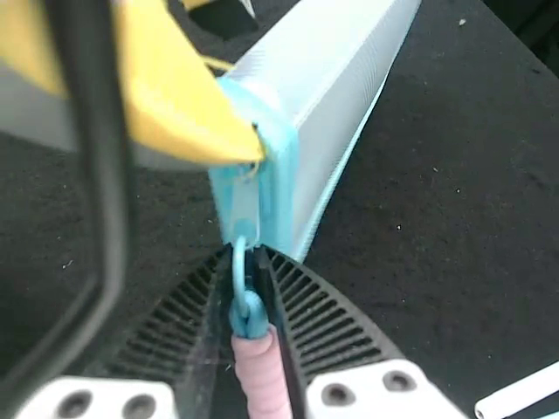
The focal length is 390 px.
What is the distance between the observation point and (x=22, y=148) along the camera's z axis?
198 mm

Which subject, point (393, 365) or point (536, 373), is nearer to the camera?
point (393, 365)

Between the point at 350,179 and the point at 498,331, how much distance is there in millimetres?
123

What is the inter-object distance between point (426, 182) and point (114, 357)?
0.226 m

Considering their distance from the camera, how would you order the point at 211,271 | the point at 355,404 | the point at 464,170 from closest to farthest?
1. the point at 355,404
2. the point at 211,271
3. the point at 464,170

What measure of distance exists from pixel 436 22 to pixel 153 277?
1.043 feet

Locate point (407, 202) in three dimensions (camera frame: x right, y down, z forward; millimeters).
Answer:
(76, -4, 251)

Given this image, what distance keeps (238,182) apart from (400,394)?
0.254 feet

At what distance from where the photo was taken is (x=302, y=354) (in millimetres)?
90

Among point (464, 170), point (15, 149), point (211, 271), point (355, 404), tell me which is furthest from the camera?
point (464, 170)

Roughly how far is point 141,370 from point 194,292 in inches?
1.10

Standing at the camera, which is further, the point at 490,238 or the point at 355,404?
the point at 490,238

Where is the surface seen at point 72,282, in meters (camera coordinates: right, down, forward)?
(-0.097, 0.033, 0.179)

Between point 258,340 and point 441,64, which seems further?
point 441,64

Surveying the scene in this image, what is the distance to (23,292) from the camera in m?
0.171

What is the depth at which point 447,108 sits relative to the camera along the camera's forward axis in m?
0.301

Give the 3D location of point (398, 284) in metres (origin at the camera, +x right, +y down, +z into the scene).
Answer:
(0.063, 0.042, 0.225)

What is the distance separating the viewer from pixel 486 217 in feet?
0.867

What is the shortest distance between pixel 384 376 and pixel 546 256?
0.240m

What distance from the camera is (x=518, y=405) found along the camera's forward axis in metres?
0.212

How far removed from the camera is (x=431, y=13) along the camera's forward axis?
13.76 inches

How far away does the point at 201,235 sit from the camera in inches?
8.08

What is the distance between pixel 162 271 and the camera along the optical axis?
0.630 feet
